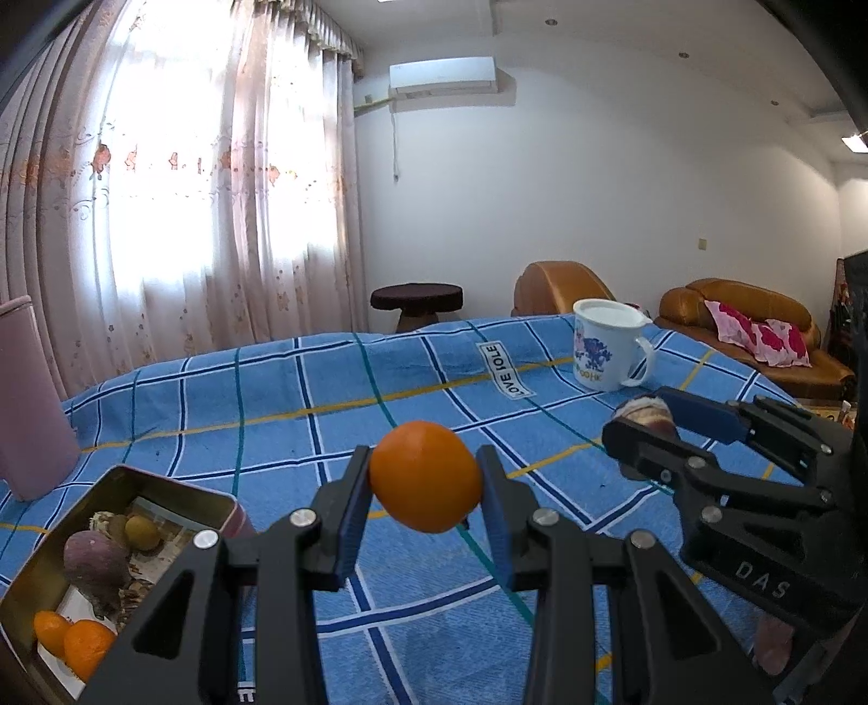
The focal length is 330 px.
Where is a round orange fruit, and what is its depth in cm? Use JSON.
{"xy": [426, 478], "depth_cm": 9.6}
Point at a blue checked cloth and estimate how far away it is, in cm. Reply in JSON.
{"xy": [269, 422], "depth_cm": 32.1}
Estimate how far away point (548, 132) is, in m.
1.871
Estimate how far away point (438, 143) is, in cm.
206.8
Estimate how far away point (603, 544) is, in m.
0.067
